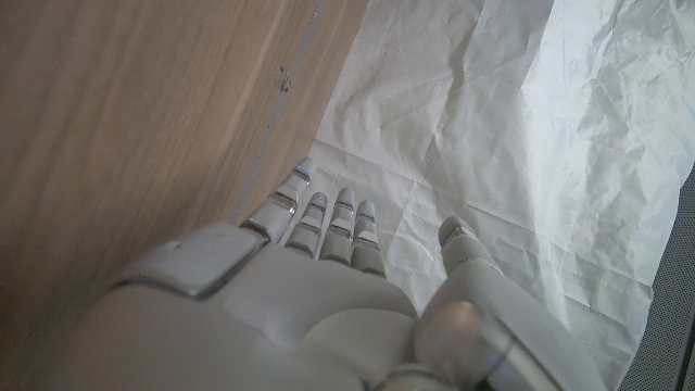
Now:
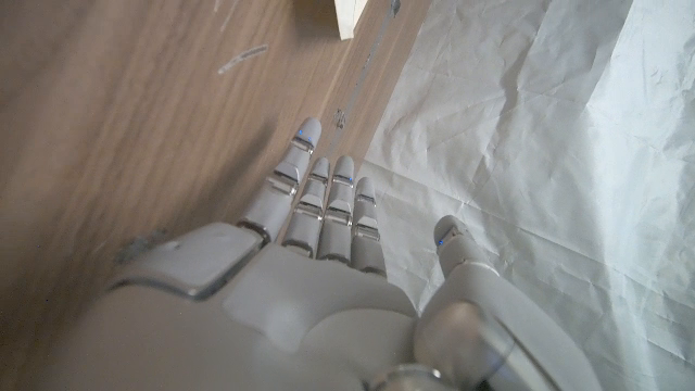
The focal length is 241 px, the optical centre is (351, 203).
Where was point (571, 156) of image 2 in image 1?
[509, 135]
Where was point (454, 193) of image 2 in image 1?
[407, 173]
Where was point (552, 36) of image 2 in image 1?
[492, 19]
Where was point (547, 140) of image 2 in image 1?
[489, 120]
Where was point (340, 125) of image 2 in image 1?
[285, 88]
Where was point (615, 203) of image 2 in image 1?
[542, 178]
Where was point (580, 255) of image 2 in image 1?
[516, 226]
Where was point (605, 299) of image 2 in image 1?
[535, 263]
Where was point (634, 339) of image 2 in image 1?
[556, 295]
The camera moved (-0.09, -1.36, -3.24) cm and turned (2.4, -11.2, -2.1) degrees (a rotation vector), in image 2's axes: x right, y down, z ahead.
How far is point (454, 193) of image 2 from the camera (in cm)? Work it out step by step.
In image 1: (407, 173)
Lens distortion: small
With the camera's turn undone = (407, 173) rotated by (-2.4, 11.2, 2.1) degrees = (460, 185)
Parallax in y = 185 − 193 = -8 px, too small to triangulate
Estimated depth ≈ 51.2 cm
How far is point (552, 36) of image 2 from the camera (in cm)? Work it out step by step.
In image 1: (492, 19)
Lens distortion: small, but non-square pixels can throw off triangulation
Estimated depth ≈ 47.5 cm
